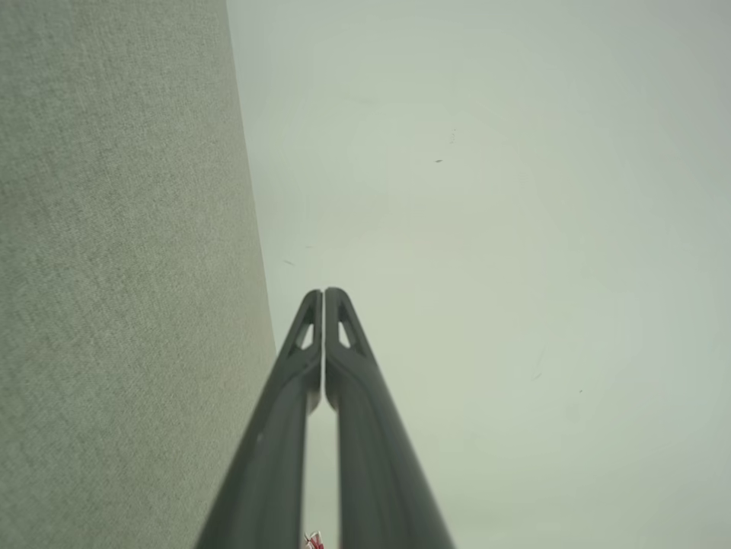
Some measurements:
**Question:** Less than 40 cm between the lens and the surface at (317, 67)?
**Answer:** No.

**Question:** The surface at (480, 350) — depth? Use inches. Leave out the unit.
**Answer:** 25.3

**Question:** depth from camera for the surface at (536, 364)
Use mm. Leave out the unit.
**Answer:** 655

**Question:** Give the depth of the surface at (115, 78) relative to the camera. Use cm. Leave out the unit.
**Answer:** 20.1

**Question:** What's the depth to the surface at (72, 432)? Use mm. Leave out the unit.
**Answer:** 159

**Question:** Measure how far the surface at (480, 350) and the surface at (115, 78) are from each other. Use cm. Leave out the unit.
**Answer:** 60.8

